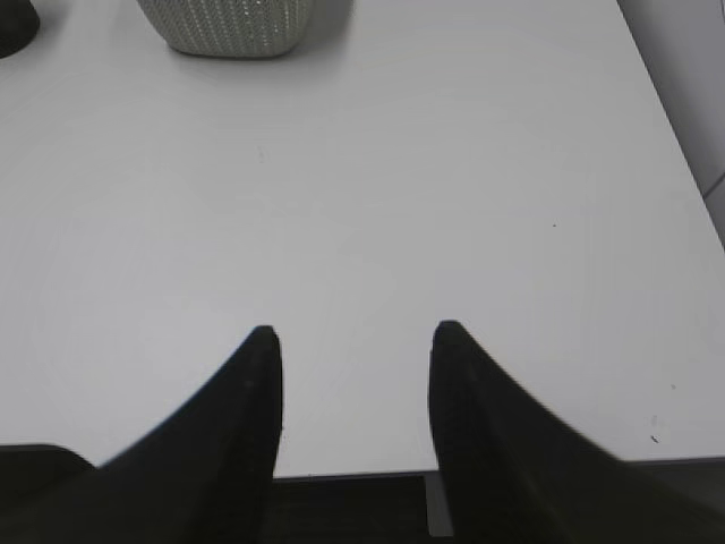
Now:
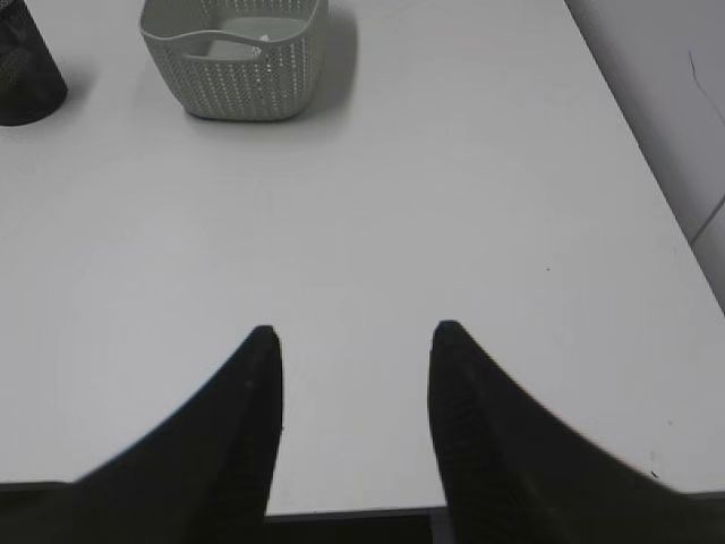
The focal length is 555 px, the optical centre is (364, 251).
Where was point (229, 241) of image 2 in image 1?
[218, 193]
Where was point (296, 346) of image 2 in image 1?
[289, 305]
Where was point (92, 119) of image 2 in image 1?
[67, 54]
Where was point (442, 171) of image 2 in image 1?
[445, 117]
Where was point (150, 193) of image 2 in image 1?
[132, 138]
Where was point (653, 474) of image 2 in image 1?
[653, 440]
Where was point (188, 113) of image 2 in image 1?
[171, 49]
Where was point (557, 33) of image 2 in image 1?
out of view
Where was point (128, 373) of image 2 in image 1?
[115, 332]
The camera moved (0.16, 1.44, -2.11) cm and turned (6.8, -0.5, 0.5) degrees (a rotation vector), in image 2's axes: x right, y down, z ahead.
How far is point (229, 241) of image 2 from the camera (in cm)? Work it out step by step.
Match in image 1: (218, 193)
Lens distortion: small
Corrected for the turn = (218, 193) rotated by (-6.8, 0.5, -0.5) degrees = (224, 260)
Disparity in y = 260 - 241 = 19 px
Pixels from centre = 260 - 251 = 9 px
Depth = (focal length * move down - pixels from centre * move ahead) / disparity = (555 * 1.44 - 9 * (-2.11)) / 19 = (799.2 - (-18.99)) / 19 = 818.19 / 19 = 43.1 cm
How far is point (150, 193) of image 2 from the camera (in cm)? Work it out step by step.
Match in image 1: (132, 138)
Lens distortion: small
Corrected for the turn = (132, 138) rotated by (-6.8, 0.5, -0.5) degrees = (141, 208)
Disparity in y = 208 - 193 = 15 px
Pixels from centre = 208 - 251 = -43 px
Depth = (focal length * move down - pixels from centre * move ahead) / disparity = (555 * 1.44 - (-43) * (-2.11)) / 15 = (799.2 - 90.73) / 15 = 708.47 / 15 = 47.2 cm
